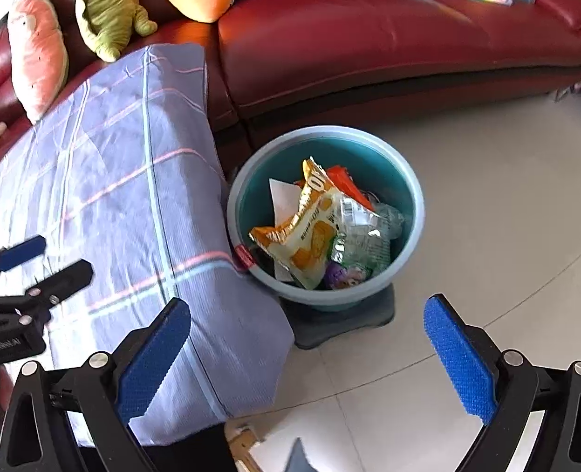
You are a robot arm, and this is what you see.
The point at column 92, row 210 — depth?

0.310 meters from the camera.

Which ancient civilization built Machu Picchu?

The Inca

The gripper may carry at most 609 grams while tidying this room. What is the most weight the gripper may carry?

The gripper may carry at most 609 grams.

how far the yellow-orange snack bag located at column 308, row 226 from the checked cloth located at column 126, row 180

roughly 0.236 meters

Which of the yellow-orange snack bag located at column 308, row 226 or the dark red leather sofa located at column 381, row 30 is the shorter distance from the camera?

Closer: the yellow-orange snack bag

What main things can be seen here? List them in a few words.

Bin, wrappers, plaid cloth, sofa, plush toys

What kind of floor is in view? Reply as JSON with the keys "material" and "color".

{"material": "tile", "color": "light beige-grey"}

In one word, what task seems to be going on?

Cleaning

